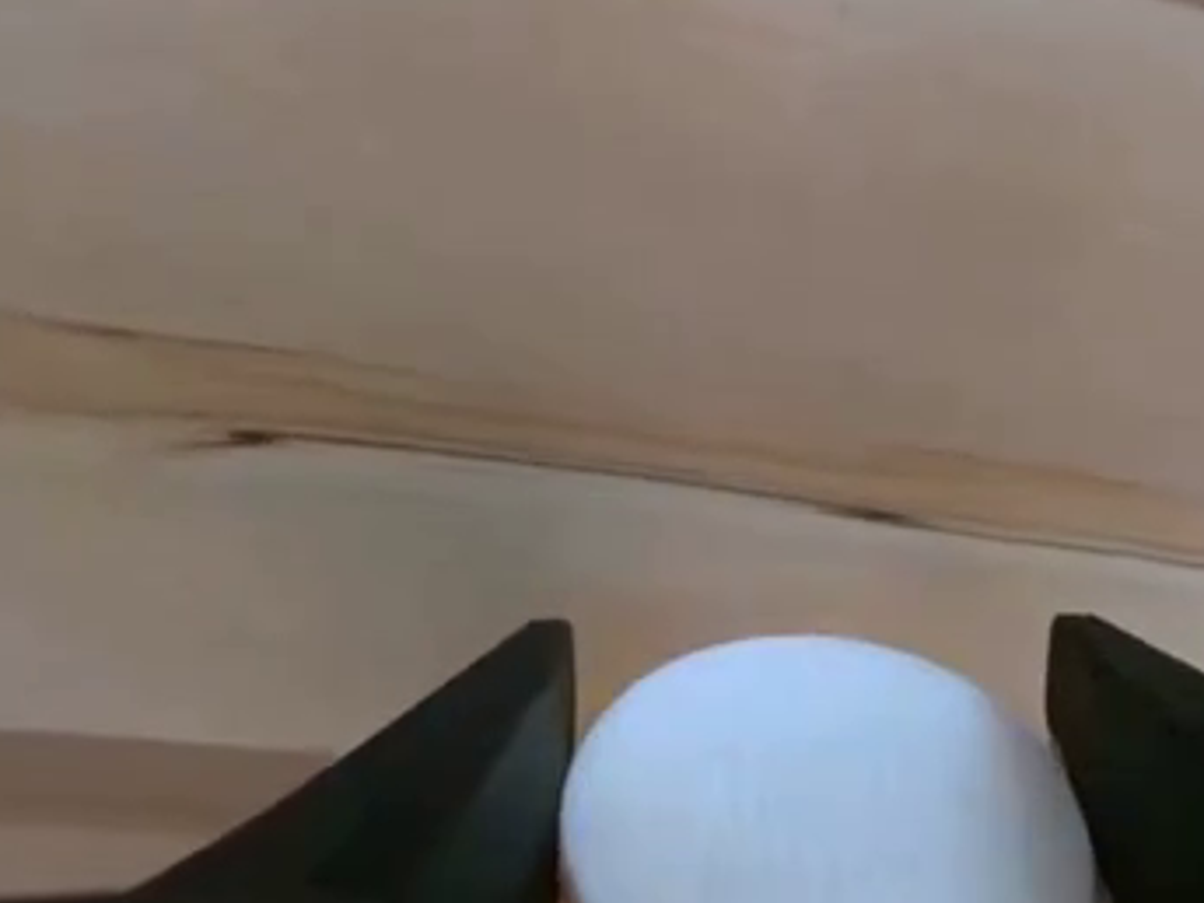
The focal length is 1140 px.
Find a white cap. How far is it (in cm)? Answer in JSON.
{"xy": [824, 827], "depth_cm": 8.5}
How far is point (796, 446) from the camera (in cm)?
10.6
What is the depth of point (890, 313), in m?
0.101
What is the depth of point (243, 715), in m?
0.112
